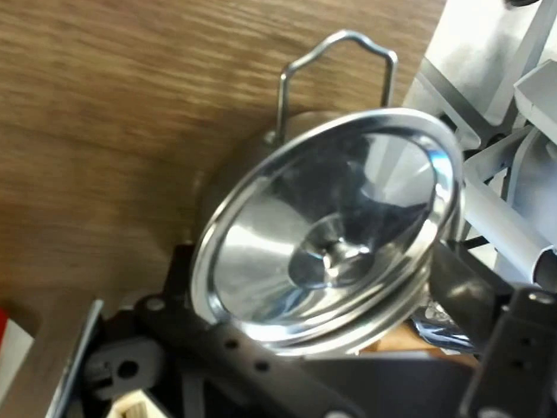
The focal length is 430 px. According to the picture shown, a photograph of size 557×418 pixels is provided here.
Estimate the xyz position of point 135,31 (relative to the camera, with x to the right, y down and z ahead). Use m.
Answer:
(-0.043, -0.054, 0.128)

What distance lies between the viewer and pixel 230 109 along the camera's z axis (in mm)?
151

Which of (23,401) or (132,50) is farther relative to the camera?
(132,50)

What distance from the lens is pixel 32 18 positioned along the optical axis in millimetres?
117

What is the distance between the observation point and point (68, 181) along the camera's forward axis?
0.465ft

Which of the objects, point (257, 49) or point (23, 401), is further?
point (257, 49)

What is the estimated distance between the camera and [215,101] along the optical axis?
0.147 meters

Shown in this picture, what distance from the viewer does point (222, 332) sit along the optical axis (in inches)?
3.73

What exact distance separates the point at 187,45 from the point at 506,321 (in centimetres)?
11.6

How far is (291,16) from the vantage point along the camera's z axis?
143mm

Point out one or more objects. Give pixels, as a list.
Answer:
- lid (328, 225)

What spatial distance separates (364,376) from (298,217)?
0.247 feet

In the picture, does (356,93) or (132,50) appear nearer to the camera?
(132,50)

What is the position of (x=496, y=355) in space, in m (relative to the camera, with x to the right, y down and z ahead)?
(0.042, 0.029, 0.088)

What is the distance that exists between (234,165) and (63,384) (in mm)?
88

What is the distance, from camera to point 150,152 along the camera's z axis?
0.147 meters

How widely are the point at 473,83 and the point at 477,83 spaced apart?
0.036ft

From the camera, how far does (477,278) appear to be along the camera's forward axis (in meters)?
0.134
